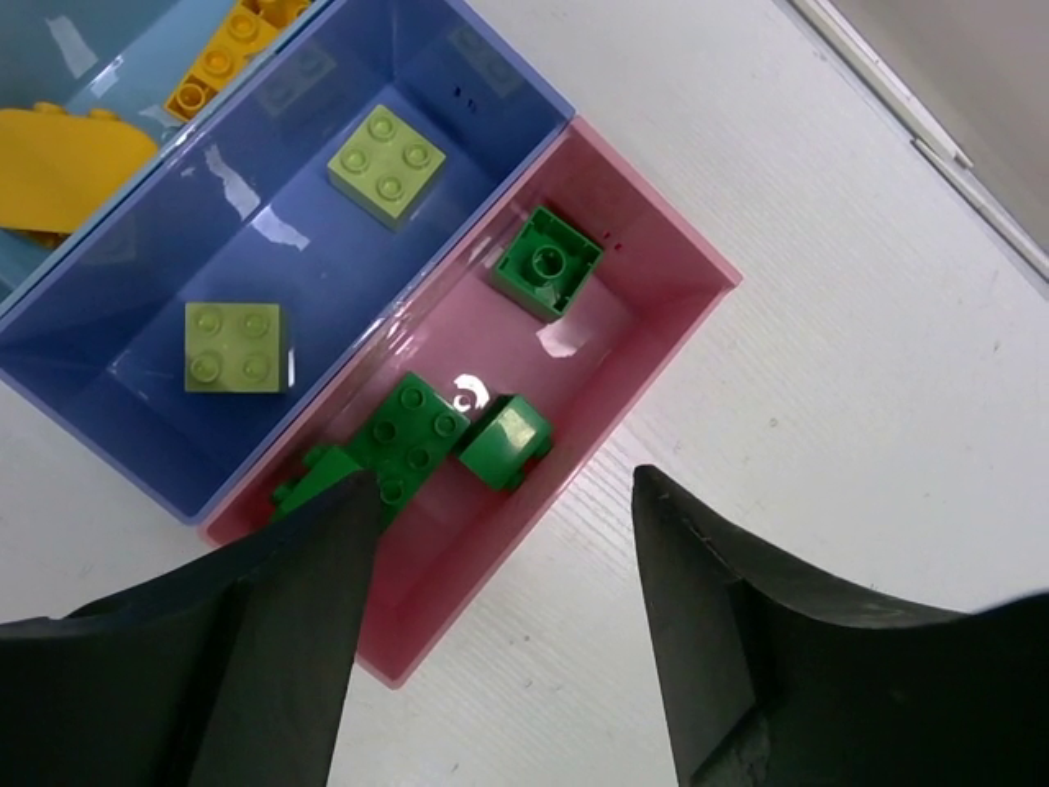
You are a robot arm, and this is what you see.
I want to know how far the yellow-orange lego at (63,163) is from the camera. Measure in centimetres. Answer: 20.6 centimetres
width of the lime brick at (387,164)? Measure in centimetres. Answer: 3.3 centimetres
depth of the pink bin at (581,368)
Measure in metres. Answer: 0.271 metres
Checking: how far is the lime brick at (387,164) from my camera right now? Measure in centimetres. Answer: 23.8 centimetres
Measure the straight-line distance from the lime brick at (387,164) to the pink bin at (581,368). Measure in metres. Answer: 0.109 metres
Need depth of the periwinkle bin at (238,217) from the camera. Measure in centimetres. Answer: 23.9 centimetres
